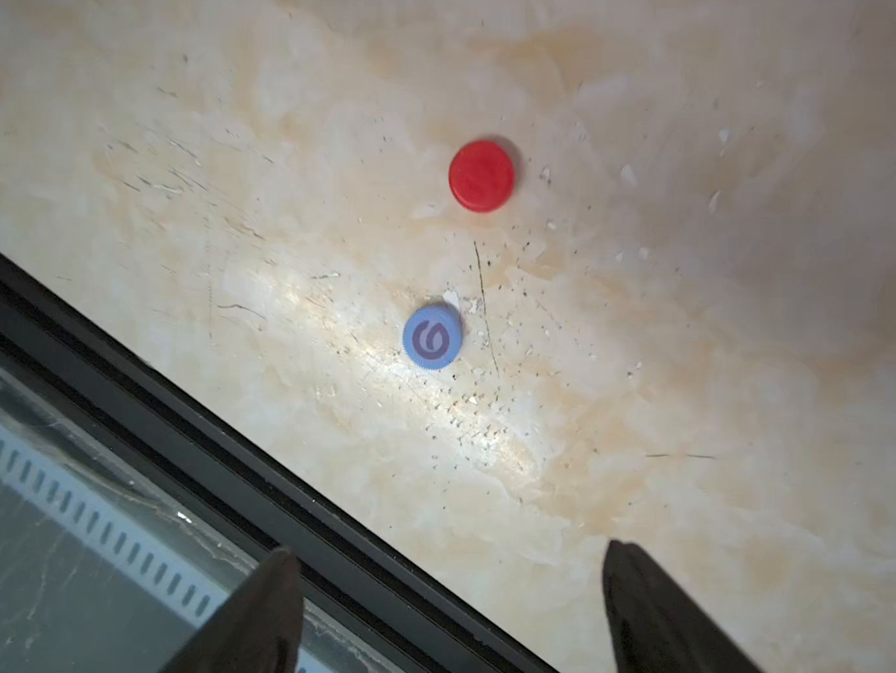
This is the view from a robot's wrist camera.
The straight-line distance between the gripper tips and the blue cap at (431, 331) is 14.0 cm.
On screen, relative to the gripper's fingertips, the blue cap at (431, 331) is higher.
